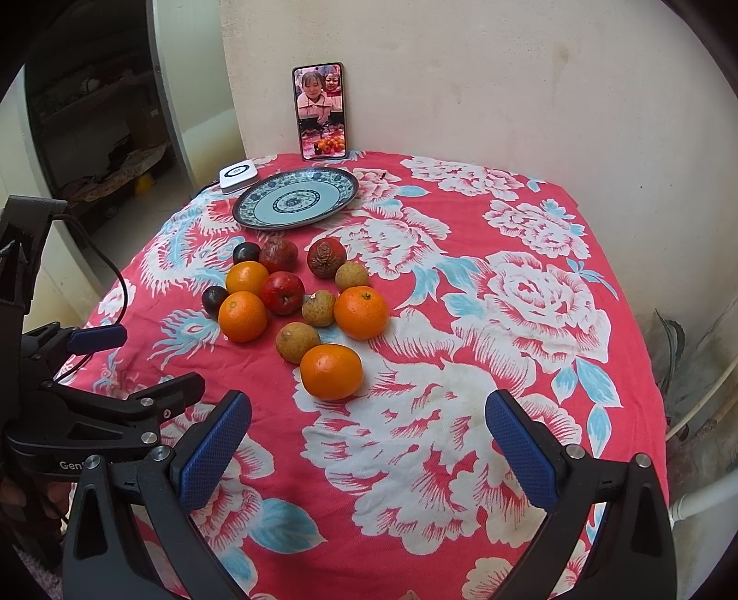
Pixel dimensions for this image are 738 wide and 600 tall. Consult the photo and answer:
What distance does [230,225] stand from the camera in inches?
11.45

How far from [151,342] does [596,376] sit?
350 mm

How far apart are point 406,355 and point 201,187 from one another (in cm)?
162.0

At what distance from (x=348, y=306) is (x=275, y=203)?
212mm

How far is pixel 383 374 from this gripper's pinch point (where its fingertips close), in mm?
39

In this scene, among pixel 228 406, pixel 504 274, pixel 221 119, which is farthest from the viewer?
pixel 221 119

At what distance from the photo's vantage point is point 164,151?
201.3cm

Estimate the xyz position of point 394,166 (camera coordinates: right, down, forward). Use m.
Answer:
(0.034, -0.205, 0.367)

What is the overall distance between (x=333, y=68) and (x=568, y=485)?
18.70 inches

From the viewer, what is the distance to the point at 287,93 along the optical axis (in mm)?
341

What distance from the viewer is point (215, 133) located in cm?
120.4

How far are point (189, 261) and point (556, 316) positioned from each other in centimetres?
34.7

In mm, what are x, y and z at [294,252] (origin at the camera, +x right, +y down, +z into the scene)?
(-61, -47, 220)

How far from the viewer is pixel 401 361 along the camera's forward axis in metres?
0.173

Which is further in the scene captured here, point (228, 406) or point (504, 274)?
point (504, 274)

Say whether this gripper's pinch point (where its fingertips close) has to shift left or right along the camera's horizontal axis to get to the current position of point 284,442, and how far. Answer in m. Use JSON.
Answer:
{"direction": "left", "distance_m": 0.049}

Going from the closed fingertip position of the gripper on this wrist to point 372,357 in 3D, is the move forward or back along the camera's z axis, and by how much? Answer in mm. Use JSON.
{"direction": "forward", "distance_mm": 47}

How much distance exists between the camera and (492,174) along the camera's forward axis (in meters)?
0.357

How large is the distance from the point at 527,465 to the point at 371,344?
0.125 meters

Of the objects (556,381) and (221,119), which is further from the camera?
(221,119)

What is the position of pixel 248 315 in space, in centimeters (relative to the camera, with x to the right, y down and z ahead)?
(-7.8, 0.3, 17.2)

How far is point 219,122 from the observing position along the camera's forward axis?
1191mm

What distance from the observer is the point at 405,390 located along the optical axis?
0.522 ft

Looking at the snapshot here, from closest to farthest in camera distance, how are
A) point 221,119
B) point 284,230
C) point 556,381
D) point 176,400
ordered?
1. point 176,400
2. point 556,381
3. point 284,230
4. point 221,119

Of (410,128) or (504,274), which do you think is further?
(410,128)

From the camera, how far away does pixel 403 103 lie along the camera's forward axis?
33.0 centimetres

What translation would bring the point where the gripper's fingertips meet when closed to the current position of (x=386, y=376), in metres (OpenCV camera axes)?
(0.009, 0.003, 0.037)
